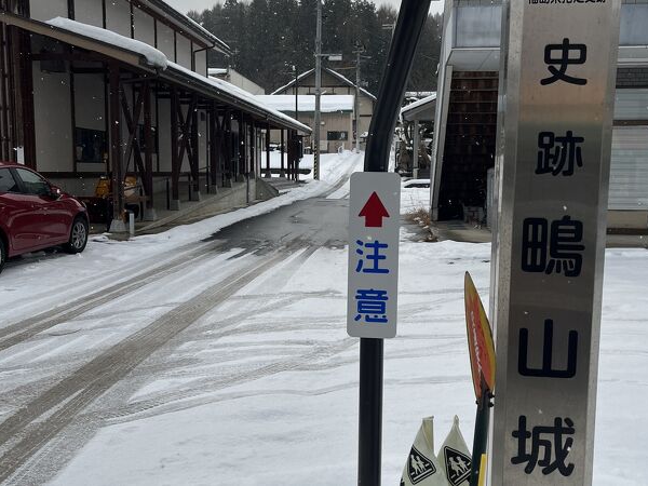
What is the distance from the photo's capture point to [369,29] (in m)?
75.8

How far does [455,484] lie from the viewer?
2.84 m

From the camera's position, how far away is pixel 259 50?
7992cm

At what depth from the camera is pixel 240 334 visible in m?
6.86

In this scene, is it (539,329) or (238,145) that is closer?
(539,329)

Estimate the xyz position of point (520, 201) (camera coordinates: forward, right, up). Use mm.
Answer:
(2512, 811, 172)

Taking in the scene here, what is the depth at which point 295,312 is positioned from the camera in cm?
781

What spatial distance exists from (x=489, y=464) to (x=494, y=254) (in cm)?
97

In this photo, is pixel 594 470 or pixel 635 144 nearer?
pixel 594 470

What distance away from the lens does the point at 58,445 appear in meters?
4.22

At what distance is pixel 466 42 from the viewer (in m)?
11.1

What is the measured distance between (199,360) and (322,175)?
38.7m

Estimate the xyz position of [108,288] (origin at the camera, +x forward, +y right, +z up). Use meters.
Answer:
(9.16, -3.22, -0.69)

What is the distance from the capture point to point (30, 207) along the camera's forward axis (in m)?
10.2

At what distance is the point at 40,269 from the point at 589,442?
9.69 metres

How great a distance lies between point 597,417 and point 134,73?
603 inches

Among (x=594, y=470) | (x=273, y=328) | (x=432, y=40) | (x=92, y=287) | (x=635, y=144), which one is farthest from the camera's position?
(x=432, y=40)

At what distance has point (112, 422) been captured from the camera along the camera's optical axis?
15.0 ft

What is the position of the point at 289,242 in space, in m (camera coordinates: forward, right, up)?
(14.21, -0.79, 0.01)

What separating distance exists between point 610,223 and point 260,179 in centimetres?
1913

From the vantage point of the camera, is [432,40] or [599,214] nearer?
[599,214]

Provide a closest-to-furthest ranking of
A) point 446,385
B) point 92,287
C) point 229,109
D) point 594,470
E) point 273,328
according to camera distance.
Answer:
point 594,470, point 446,385, point 273,328, point 92,287, point 229,109

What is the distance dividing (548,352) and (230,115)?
24.6 meters
